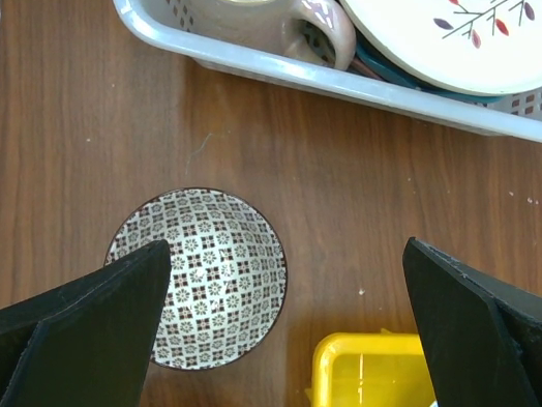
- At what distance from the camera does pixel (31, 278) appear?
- 31.1 centimeters
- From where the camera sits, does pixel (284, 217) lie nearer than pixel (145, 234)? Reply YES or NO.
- NO
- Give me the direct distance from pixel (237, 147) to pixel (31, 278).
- 18.5 centimeters
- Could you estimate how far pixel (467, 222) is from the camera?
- 34.8 centimeters
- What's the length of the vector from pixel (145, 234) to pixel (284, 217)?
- 11.0 centimeters
